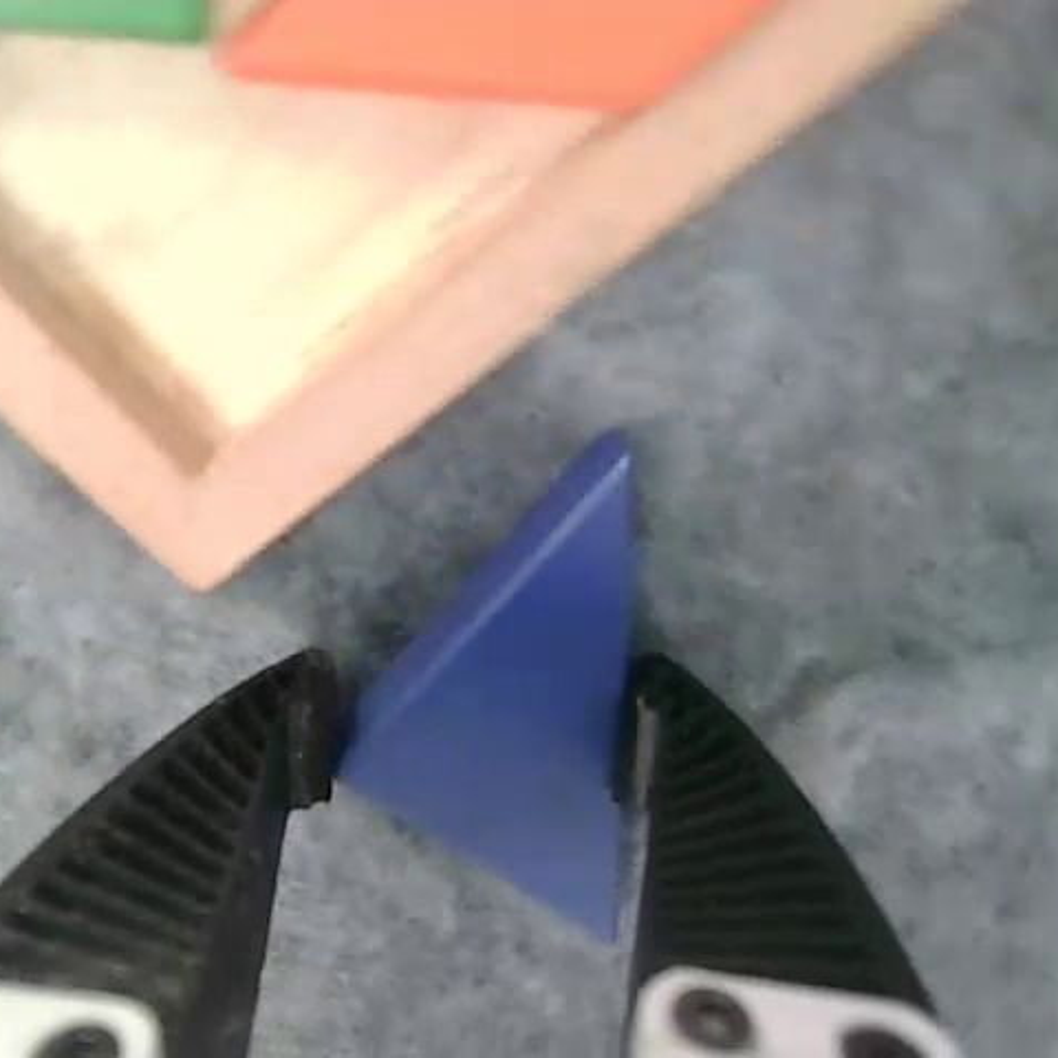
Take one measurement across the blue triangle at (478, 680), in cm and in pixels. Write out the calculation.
Actual span ≈ 2.8 cm
Endpoints: (381, 676), (621, 686)
Span in pixels = √((621 - 381)² + (686 - 676)²) = 240 px
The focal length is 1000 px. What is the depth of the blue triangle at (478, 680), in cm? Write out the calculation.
Depth = focal length × actual span / span in pixels = 1000 × 2.8 / 240 = 11.7 cm
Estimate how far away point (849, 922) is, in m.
0.09
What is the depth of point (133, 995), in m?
0.08
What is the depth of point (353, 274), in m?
0.10
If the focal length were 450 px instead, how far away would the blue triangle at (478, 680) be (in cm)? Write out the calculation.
Depth = focal length × actual span / span in pixels = 450 × 2.8 / 240 = 5.2 cm
